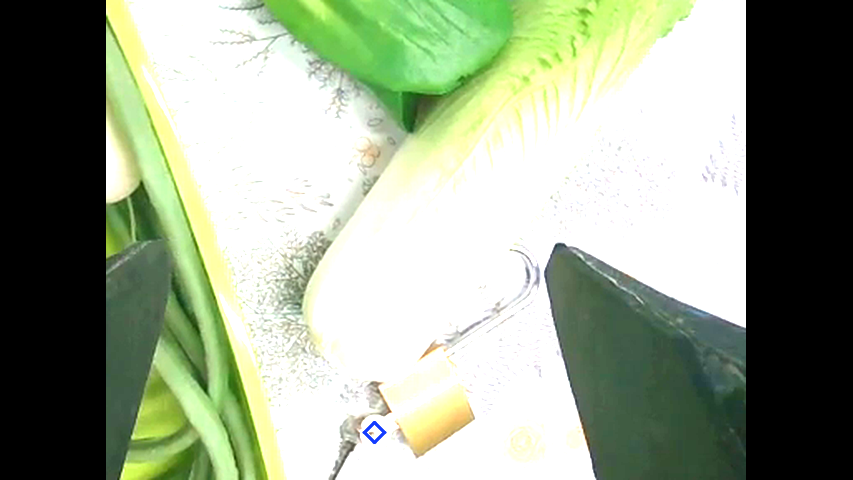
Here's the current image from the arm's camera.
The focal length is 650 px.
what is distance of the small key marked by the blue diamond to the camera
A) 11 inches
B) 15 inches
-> B)
